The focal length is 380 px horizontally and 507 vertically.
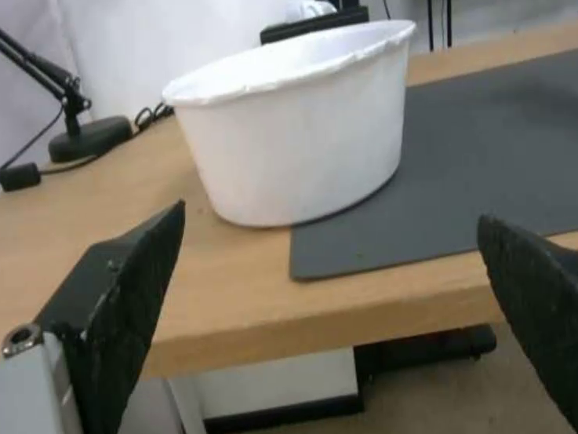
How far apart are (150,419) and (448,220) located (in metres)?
1.099

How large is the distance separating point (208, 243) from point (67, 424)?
26.2cm

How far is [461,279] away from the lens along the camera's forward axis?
227 millimetres

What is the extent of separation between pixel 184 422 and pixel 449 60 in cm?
96.4

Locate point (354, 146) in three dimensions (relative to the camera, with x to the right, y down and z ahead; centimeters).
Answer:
(5.0, -4.0, 29.0)

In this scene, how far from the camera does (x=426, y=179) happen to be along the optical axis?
1.082 ft

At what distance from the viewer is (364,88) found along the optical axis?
0.276 meters

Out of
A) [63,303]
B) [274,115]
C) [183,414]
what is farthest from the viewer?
[183,414]

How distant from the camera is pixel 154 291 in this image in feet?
0.343

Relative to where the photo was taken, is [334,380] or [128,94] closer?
[128,94]

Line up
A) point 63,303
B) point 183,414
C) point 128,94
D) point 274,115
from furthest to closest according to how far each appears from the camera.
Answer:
point 183,414
point 128,94
point 274,115
point 63,303

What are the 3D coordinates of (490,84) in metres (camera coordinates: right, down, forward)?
(0.274, -0.135, 0.509)

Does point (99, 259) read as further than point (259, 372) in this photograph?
No

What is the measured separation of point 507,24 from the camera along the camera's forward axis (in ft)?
9.395

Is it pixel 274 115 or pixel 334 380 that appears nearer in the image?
pixel 274 115

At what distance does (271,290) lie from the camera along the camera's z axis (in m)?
0.260

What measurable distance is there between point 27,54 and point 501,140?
29.64 inches

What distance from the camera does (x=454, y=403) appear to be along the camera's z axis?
1.069 metres

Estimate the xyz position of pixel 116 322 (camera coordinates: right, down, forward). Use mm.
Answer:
(-38, 18, 85)

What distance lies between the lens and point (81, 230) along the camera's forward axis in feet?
1.358

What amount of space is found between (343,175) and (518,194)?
13.1 centimetres

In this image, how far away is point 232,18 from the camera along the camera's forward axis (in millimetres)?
821

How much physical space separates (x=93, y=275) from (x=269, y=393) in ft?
3.725
